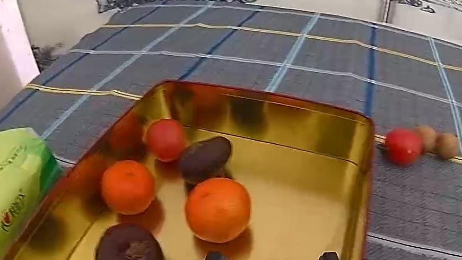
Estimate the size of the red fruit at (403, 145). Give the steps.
Actual span: about 3.0 cm
Edge pixels: (403, 128), (403, 165)
Apparent span = 165 - 128 = 37 px
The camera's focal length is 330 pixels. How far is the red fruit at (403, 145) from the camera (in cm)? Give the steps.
Depth = focal length * actual span / apparent span = 330 * 3.0 / 37 = 26.8 cm
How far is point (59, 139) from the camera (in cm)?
27.9
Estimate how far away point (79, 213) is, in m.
0.19
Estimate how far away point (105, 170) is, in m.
0.21
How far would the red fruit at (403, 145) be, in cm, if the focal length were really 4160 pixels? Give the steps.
Depth = focal length * actual span / apparent span = 4160 * 3.0 / 37 = 337.3 cm
